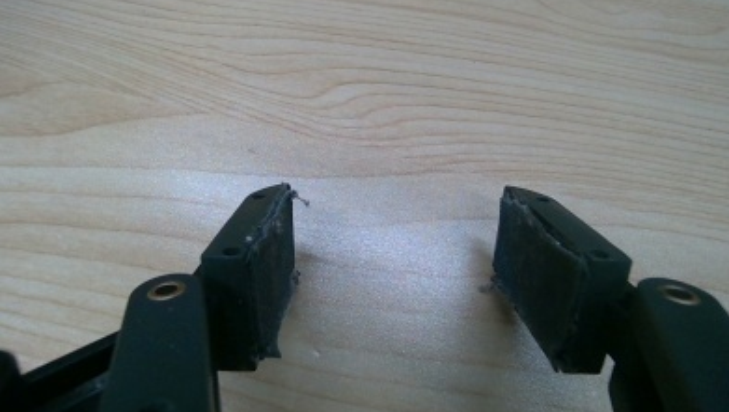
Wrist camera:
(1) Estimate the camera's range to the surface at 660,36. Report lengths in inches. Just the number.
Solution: 6.1
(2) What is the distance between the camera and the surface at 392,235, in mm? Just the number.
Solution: 112
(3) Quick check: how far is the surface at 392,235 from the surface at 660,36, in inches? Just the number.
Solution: 5.3
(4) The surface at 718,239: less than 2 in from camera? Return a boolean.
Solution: False
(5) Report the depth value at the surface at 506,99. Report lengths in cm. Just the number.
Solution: 13.7
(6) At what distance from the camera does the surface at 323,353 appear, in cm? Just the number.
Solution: 9.8
